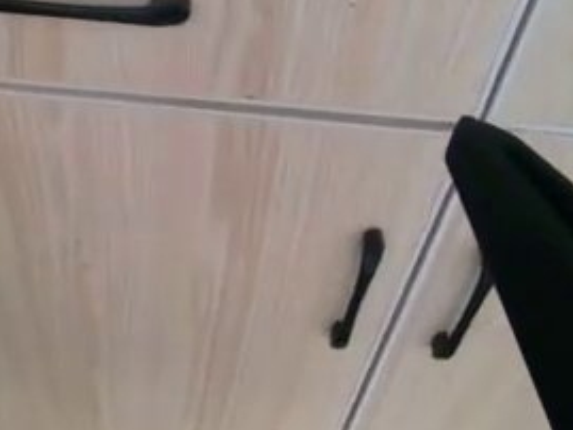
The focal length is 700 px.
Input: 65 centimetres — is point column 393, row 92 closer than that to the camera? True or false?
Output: True.
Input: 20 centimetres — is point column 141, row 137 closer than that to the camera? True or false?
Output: False.
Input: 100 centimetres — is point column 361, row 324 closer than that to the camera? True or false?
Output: True.
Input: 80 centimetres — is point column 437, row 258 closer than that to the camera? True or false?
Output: True.
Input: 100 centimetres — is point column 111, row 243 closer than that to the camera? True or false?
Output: True.
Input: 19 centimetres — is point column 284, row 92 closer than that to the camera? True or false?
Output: False.
